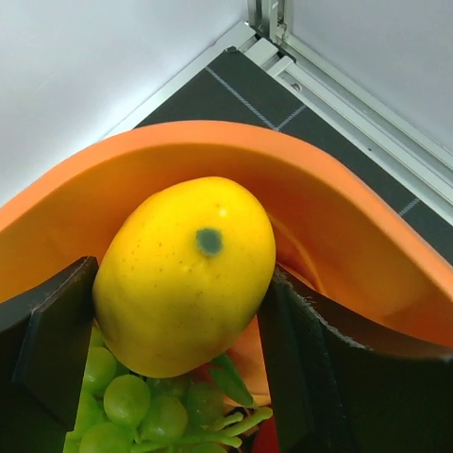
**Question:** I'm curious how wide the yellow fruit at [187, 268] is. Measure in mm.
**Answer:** Approximately 47 mm.

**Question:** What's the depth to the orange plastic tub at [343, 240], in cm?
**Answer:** Approximately 12.3 cm.

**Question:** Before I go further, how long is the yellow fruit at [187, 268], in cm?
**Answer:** Approximately 6.7 cm.

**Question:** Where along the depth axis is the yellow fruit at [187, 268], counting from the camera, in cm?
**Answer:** Approximately 9.6 cm.

